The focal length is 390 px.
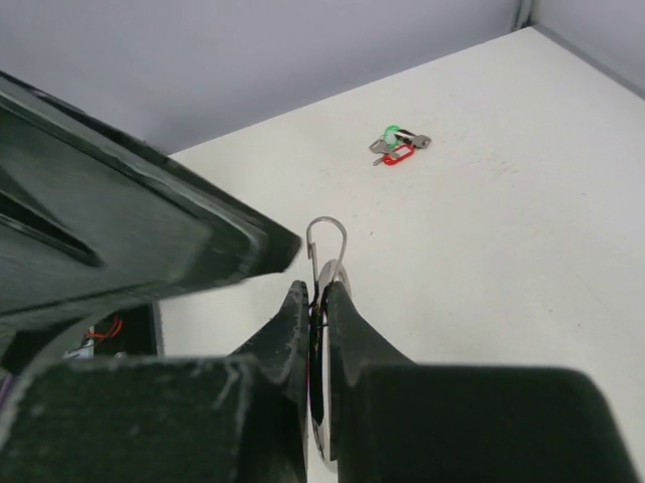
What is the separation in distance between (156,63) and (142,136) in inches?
5.20

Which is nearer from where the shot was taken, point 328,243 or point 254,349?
point 254,349

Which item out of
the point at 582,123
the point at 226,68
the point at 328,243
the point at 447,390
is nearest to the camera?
the point at 447,390

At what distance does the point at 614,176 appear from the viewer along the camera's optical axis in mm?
472

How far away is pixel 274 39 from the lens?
2.026ft

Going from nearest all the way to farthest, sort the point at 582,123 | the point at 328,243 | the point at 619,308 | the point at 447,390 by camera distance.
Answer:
the point at 447,390 → the point at 619,308 → the point at 328,243 → the point at 582,123

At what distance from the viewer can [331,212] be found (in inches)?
20.15

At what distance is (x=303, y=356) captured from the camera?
83mm

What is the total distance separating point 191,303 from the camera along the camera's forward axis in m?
0.47

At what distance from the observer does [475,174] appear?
0.51m

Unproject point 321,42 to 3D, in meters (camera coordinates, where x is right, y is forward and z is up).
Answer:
(-0.003, 0.646, 0.334)

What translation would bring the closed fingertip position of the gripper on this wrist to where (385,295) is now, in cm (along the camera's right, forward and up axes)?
(6.9, 28.2, -3.9)

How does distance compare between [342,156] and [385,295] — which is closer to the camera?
[385,295]

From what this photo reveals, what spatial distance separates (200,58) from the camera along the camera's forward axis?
60.3 cm

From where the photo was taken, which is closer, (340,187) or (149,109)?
(340,187)

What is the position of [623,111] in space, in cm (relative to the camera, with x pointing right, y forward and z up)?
(41.0, 53.2, 18.3)

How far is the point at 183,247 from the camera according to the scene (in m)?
0.09

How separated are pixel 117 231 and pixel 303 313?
1.99 inches

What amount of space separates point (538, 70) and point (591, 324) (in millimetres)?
428

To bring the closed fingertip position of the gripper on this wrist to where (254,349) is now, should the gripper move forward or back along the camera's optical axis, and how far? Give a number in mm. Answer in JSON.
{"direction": "back", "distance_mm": 67}

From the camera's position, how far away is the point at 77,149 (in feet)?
0.27

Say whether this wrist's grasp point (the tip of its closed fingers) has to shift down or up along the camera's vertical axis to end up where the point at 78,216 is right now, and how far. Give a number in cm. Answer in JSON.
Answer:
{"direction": "up", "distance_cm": 2.4}

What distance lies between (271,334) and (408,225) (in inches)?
16.01

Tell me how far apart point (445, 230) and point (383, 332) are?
149 millimetres

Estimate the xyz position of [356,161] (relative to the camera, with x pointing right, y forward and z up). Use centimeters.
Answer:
(4.6, 55.8, 11.8)

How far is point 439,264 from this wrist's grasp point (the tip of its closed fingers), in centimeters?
32.2

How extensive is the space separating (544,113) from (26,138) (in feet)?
2.06
